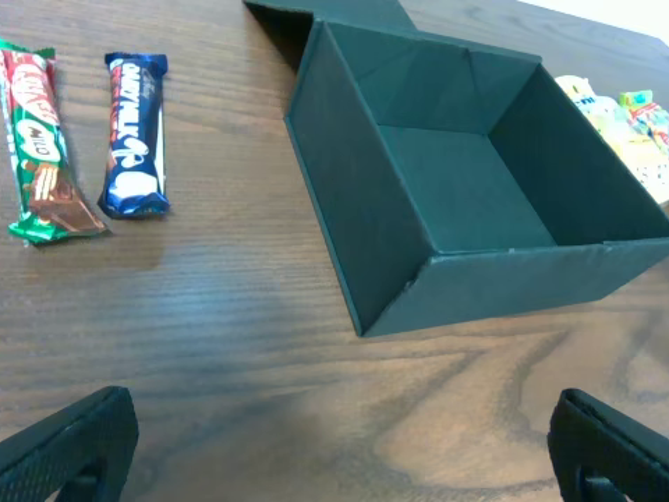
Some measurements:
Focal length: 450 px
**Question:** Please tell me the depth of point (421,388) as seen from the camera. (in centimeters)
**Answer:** approx. 24 centimeters

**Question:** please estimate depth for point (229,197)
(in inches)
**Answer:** approx. 11 inches

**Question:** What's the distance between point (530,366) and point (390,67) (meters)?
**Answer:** approx. 0.22 meters

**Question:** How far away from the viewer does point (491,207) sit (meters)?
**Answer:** approx. 0.35 meters

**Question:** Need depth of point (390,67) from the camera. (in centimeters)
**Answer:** approx. 32 centimeters

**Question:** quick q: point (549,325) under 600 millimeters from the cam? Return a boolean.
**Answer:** true

